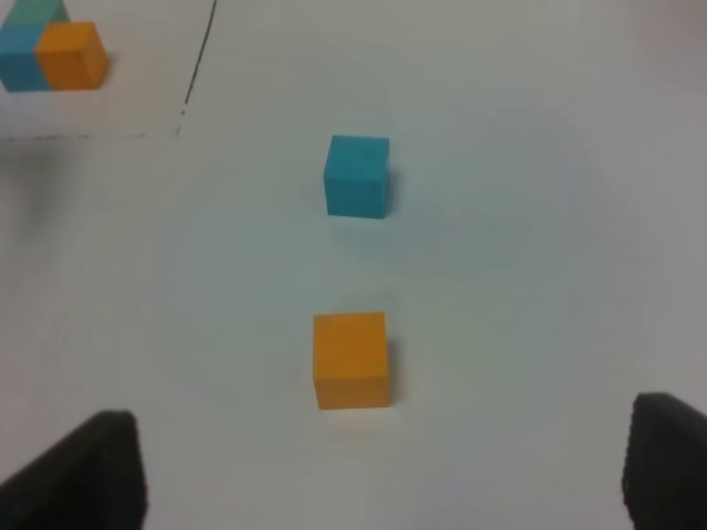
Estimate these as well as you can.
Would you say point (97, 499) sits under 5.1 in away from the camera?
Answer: yes
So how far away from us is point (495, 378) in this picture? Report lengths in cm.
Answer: about 39.2 cm
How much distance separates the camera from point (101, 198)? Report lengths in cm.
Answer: about 48.6 cm
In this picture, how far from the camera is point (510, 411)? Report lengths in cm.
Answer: about 37.9 cm
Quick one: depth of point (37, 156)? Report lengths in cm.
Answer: about 51.3 cm
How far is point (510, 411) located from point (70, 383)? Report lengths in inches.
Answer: about 9.9 in
